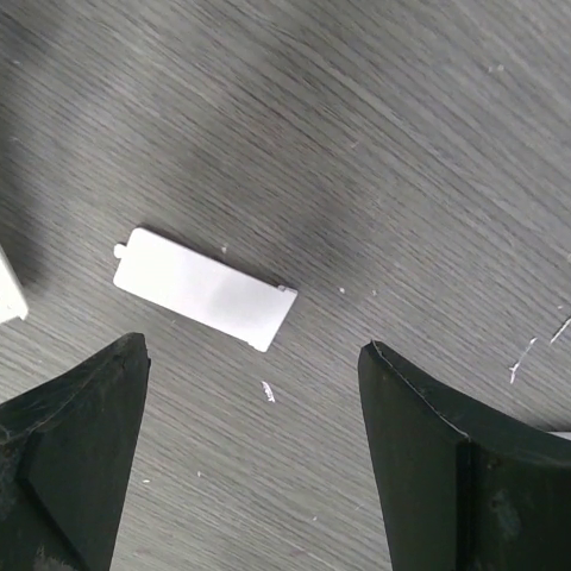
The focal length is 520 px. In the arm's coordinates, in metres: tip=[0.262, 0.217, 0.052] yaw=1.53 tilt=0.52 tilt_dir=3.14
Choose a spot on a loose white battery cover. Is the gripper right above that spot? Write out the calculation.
Loose white battery cover: pixel (205, 288)
Where the gripper would land: (256, 295)
Gap right in the picture ~ -0.018 m
Gap up in the picture ~ 0.003 m
Picture right, in the arm's axes = (cos(yaw), sin(yaw)) = (cos(1.53), sin(1.53)) = (0.041, 0.999)
Picture up, in the arm's axes = (-sin(yaw), cos(yaw)) = (-0.999, 0.041)
Move = gap right * picture right + gap up * picture up = -0.018 * (0.041, 0.999) + 0.003 * (-0.999, 0.041) = (-0.004, -0.018) m
New position = tip + move = (0.262, 0.217) + (-0.004, -0.018) = (0.258, 0.199) m
Distance to move = sqrt((-0.004)**2 + (-0.018)**2) = 0.018 m
Lined up (within 0.02 m)? 0.018 < 0.02, so yes
